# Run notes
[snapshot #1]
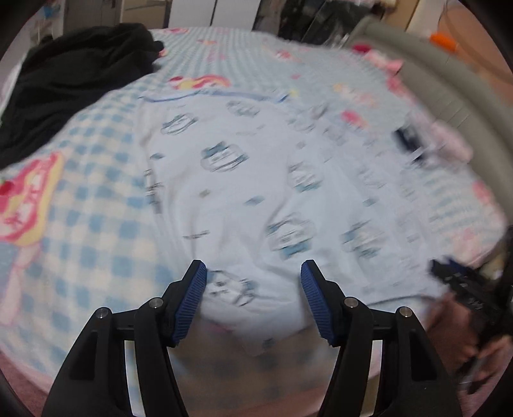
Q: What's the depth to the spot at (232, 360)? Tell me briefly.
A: I'd estimate 0.099 meters.
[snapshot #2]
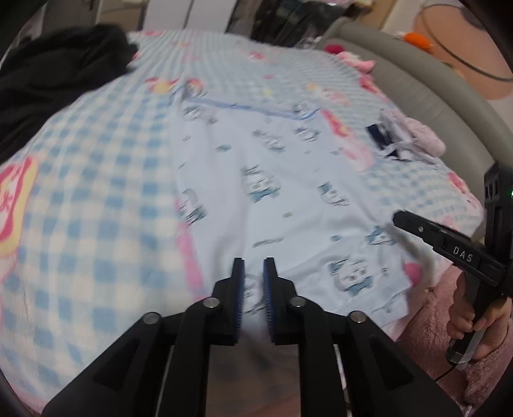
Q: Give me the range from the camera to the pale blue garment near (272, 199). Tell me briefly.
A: I'd say 0.178 meters.
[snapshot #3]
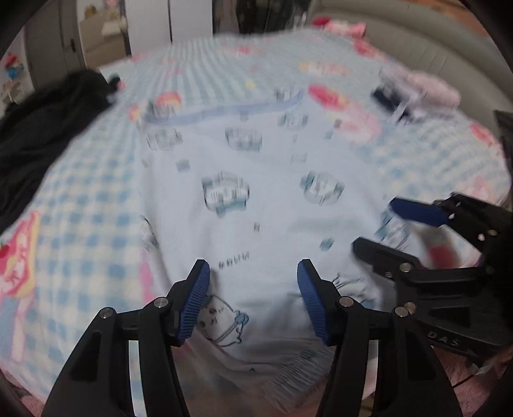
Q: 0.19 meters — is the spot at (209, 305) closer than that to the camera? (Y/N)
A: Y
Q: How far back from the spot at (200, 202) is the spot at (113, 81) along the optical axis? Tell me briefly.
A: By about 0.201 meters.
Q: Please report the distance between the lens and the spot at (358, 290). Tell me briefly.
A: Approximately 0.120 meters.
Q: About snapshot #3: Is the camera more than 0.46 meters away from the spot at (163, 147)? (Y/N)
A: N
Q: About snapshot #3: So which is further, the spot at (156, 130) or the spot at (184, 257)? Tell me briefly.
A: That's the spot at (156, 130).
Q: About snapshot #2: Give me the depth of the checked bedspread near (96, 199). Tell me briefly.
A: That's 0.115 meters.
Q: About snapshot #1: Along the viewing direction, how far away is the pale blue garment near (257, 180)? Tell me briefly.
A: 0.184 meters from the camera.
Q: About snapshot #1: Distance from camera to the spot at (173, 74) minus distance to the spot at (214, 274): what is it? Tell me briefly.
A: Depth difference is 0.184 meters.
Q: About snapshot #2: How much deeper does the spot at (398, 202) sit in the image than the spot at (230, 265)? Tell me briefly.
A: The gap is 0.112 meters.
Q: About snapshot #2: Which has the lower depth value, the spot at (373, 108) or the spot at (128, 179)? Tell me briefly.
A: The spot at (128, 179) is nearer.
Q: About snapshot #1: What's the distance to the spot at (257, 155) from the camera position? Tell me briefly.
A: About 0.202 meters from the camera.
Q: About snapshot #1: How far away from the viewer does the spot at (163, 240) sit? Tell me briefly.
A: 0.126 meters.
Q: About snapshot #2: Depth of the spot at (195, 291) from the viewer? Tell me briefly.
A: Roughly 0.108 meters from the viewpoint.
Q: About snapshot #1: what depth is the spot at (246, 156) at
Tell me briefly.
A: The spot at (246, 156) sits about 0.197 meters away.
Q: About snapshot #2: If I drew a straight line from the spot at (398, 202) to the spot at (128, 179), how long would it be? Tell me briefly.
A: Around 0.341 meters.
